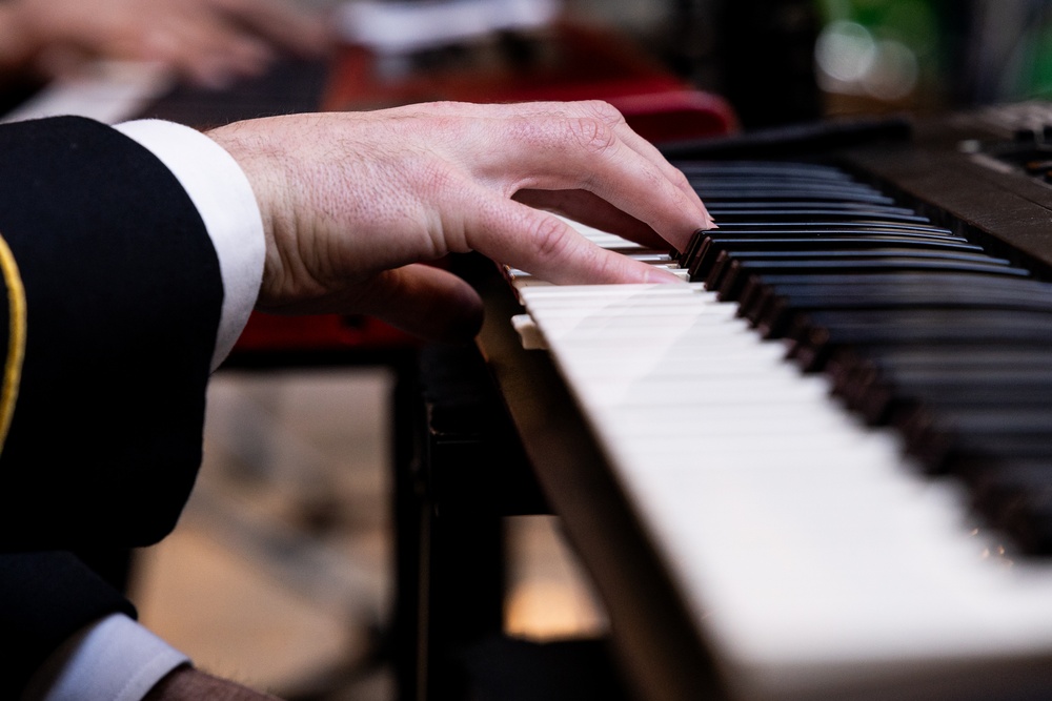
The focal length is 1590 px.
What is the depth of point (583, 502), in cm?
41.6
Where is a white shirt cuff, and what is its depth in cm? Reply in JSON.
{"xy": [216, 212], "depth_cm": 48.5}
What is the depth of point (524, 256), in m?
0.504
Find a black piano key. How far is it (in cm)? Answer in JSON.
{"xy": [854, 268], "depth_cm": 49.4}
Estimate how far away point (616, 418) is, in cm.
39.4
